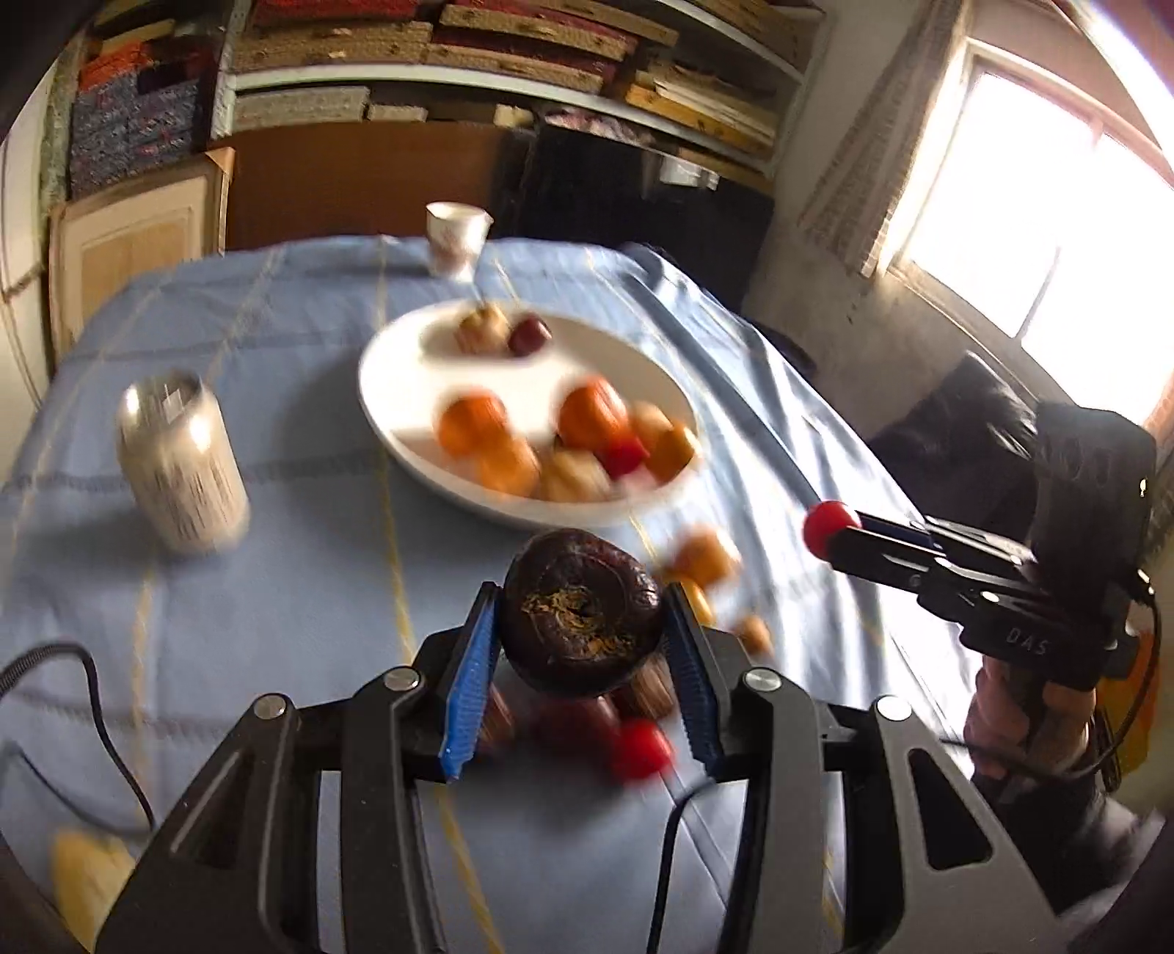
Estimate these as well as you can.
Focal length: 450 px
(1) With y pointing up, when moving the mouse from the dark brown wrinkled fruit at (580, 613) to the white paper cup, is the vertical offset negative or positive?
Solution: Positive
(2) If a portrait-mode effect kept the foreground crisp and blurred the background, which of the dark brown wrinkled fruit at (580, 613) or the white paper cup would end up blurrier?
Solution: The white paper cup
